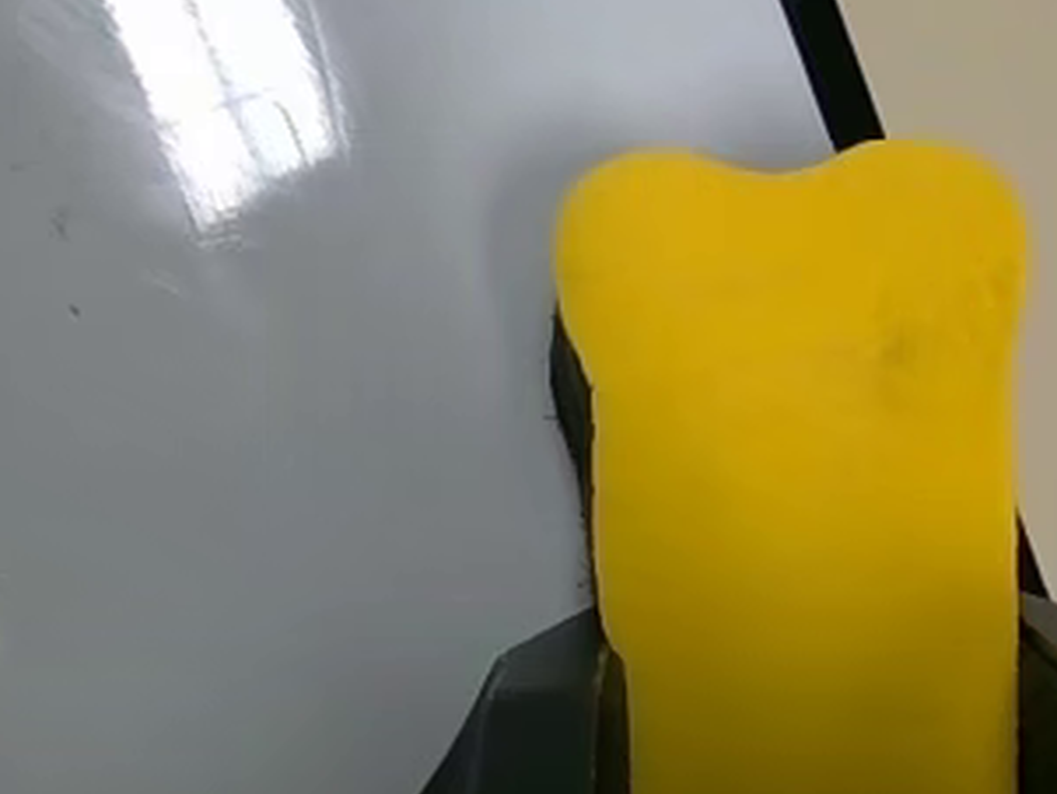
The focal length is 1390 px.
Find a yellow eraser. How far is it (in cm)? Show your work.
Pixel: (796, 341)
Edges: (622, 659), (1014, 648)
Size in the image = √((1014 - 622)² + (659 - 648)²) = 392 px
Real size ≈ 2.5 cm
Distance = focal length · real size / size in the image = 1390 · 2.5 / 392 = 8.9 cm
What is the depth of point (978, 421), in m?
0.092
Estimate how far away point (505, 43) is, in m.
0.110
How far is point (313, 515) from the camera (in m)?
0.109
